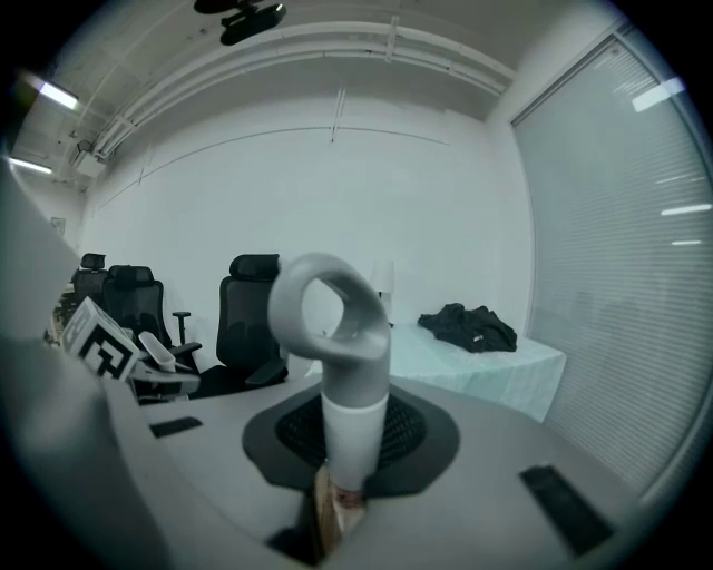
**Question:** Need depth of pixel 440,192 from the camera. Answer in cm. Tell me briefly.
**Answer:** 100.8 centimeters from the camera.

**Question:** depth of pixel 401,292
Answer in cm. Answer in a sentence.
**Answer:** It's 103.6 centimeters away.

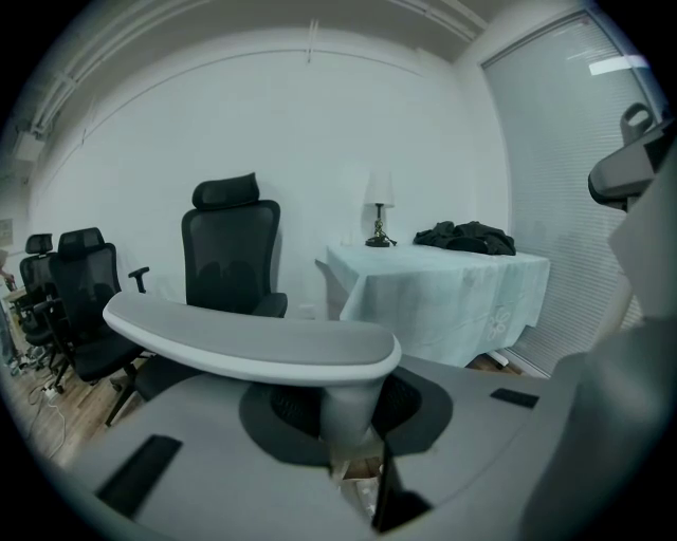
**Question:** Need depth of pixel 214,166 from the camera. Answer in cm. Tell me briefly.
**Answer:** 63.2 centimeters from the camera.

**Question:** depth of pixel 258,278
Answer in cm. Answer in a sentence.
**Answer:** It's 65.5 centimeters away.

